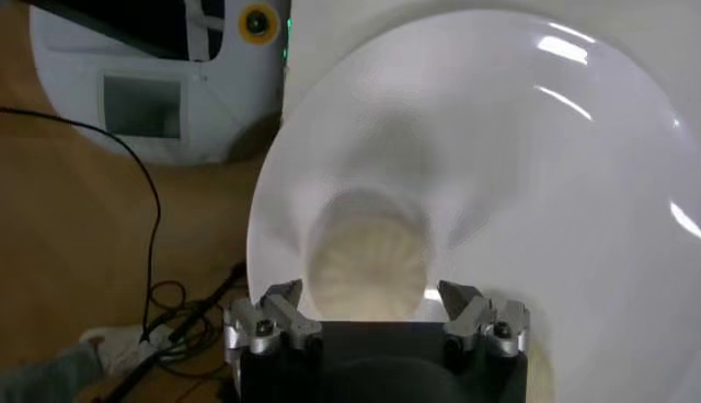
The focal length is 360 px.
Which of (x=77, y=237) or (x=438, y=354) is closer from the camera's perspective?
(x=438, y=354)

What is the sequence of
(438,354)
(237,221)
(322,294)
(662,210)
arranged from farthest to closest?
(237,221)
(662,210)
(322,294)
(438,354)

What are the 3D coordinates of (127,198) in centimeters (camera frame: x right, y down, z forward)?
(-65.7, -1.3, 103.0)

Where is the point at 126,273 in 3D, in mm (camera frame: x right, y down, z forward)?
(-666, 204, 1039)

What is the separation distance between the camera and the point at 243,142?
830mm

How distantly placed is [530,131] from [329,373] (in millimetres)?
214

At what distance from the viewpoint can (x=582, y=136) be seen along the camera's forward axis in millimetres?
252

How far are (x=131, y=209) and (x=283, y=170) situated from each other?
99.3 centimetres

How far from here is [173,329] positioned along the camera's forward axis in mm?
758

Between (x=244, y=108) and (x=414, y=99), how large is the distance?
614 millimetres

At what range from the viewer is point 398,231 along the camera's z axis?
23.0 centimetres

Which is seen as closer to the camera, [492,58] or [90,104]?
[492,58]

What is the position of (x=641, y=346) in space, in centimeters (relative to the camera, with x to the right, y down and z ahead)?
(20.8, 10.4, 25.8)

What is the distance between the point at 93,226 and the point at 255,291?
3.476ft

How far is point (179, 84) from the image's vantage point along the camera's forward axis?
76.6 centimetres

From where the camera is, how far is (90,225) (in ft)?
3.406

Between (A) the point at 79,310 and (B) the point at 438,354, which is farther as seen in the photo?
(A) the point at 79,310

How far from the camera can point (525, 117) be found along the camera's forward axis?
0.826 feet

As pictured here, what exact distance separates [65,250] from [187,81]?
2.269 feet

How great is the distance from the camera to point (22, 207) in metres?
1.039

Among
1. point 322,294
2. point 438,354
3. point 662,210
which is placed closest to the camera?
point 438,354

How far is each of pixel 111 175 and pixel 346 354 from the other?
1137 mm

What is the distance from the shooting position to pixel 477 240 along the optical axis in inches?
10.34
